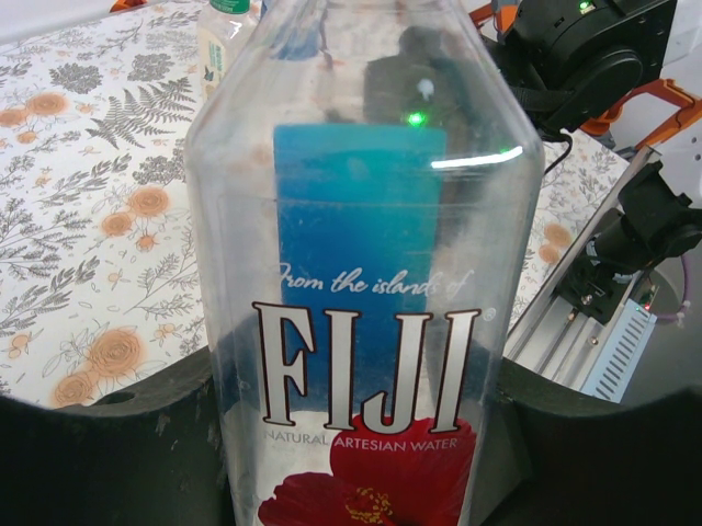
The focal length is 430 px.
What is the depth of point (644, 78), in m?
0.256
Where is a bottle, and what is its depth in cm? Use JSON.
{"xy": [364, 158], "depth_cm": 5.5}
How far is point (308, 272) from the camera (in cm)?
5.9
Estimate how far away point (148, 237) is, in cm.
44.3
